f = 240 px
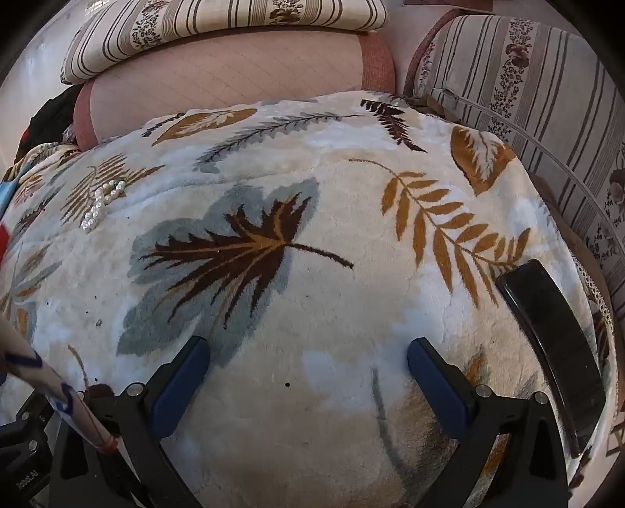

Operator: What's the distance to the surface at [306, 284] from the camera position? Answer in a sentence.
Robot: The camera is 12.9 cm from the surface at [306, 284].
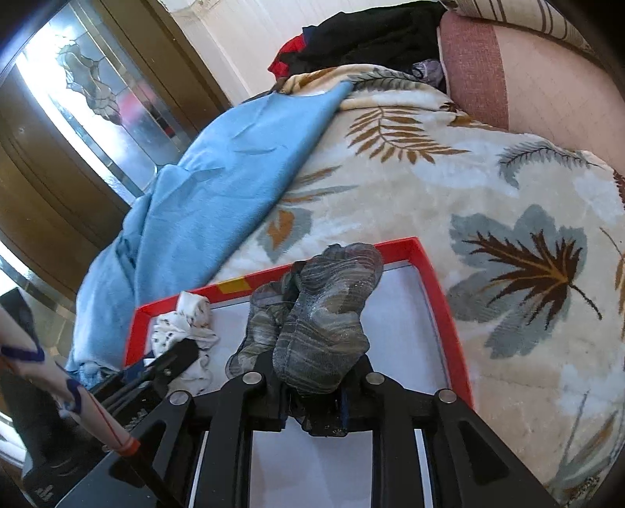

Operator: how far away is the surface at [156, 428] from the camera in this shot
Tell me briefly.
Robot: Depth: 5.0 cm.
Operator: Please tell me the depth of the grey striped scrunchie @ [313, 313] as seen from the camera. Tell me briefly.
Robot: Somewhere near 9.1 cm.
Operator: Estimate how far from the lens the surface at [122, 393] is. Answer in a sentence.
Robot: It's 8.8 cm away.
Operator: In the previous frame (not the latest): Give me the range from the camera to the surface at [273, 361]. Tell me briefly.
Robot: About 10.2 cm from the camera.
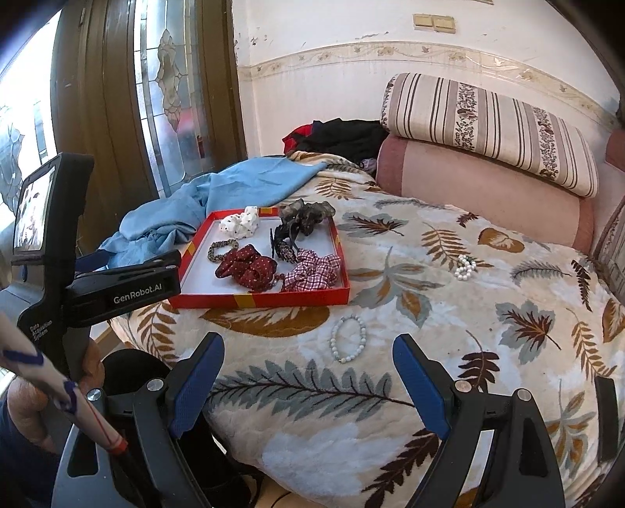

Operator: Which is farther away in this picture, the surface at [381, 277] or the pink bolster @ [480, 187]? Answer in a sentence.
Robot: That would be the pink bolster @ [480, 187].
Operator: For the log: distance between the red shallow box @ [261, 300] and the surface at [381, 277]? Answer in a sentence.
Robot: I'd say 18.8 cm.
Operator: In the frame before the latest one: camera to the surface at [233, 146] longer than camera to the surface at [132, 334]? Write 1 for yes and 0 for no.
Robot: 1
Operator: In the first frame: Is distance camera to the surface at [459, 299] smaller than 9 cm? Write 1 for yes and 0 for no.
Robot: 0
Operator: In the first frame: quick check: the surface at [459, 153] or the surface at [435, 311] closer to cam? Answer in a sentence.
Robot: I'd say the surface at [435, 311].
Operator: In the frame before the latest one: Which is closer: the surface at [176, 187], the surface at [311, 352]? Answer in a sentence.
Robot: The surface at [311, 352] is the nearer one.
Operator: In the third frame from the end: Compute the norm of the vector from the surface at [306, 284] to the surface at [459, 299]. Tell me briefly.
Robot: ~9.2 cm
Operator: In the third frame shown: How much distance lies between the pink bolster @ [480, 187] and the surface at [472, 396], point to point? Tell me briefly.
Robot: Around 70.6 cm.
